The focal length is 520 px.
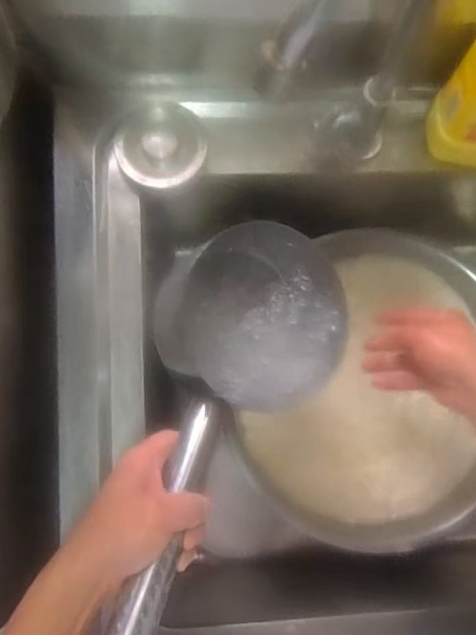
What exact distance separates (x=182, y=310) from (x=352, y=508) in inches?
12.41

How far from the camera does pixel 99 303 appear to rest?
0.471 m

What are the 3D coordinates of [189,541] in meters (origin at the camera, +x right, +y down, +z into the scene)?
(-0.033, 0.160, 0.356)

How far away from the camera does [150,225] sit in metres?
0.488

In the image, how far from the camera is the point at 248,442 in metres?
0.575

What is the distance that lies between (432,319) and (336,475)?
21.8 centimetres

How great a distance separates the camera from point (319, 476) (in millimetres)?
571

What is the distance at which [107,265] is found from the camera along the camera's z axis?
477mm

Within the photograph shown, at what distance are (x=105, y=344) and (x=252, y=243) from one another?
157mm

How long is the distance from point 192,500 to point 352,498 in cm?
28.2

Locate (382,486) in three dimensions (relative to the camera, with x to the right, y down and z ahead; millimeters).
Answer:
(167, 197, 572)

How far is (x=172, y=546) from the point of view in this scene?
0.346 meters

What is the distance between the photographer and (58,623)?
1.006 ft

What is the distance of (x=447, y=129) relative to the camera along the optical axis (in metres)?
0.464

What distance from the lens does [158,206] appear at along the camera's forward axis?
489 millimetres

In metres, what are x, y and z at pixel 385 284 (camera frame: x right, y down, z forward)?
(0.176, -0.032, 0.613)
